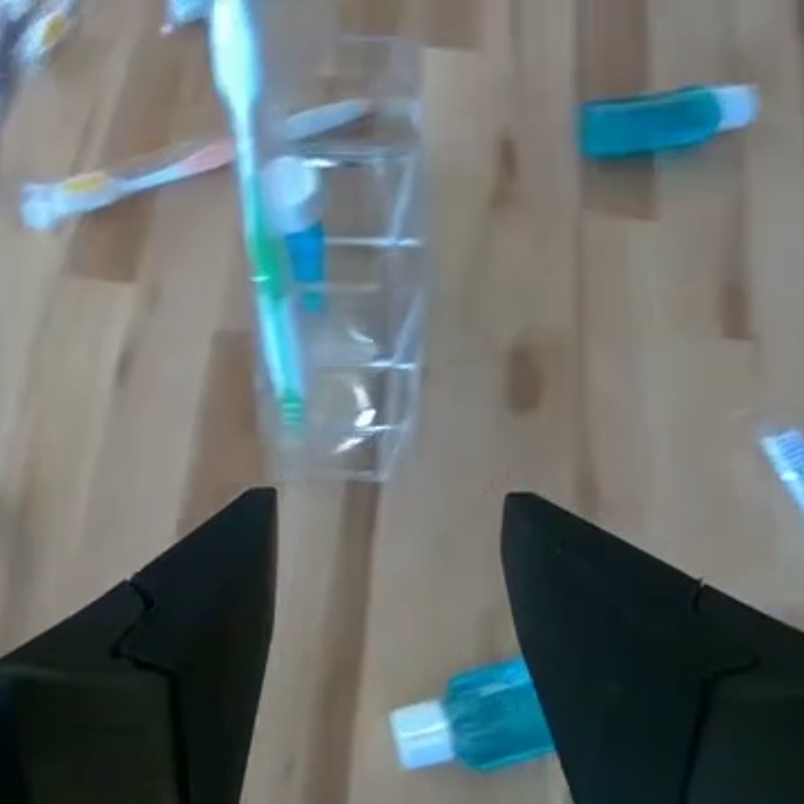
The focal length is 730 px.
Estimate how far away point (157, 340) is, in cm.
35.5
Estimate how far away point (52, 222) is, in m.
0.37
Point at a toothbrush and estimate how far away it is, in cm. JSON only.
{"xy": [802, 472], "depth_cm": 32.3}
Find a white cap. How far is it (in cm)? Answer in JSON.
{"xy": [420, 729], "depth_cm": 28.4}
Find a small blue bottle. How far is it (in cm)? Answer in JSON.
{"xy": [648, 123], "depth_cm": 38.4}
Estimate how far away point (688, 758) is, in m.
0.06
